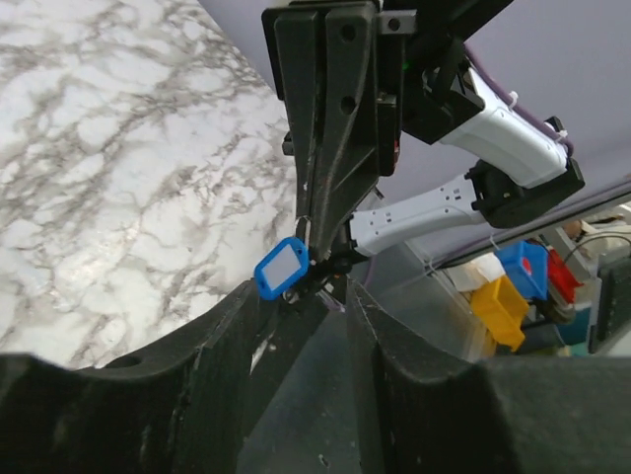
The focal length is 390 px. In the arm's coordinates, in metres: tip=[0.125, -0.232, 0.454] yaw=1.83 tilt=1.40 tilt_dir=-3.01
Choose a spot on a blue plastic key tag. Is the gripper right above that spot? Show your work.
Blue plastic key tag: pixel (283, 266)
Where the gripper would land: (93, 395)
Offset right in the image: about 0.017 m
Offset up in the image: about 0.031 m
Image right, in the arm's axes = (cos(yaw), sin(yaw)) = (cos(1.83), sin(1.83)) = (-0.256, 0.967)
Image up, in the arm's axes = (-sin(yaw), cos(yaw)) = (-0.967, -0.256)
Move = offset right * image right + offset up * image up = 0.017 * (-0.256, 0.967) + 0.031 * (-0.967, -0.256) = (-0.034, 0.009) m
Target = tip + move = (0.125, -0.232) + (-0.034, 0.009) = (0.091, -0.223) m
Distance to move = sqrt((-0.034)^2 + 0.009^2) = 0.035 m
Lined up (within 0.02 m)? 0.035 >= 0.02, so no
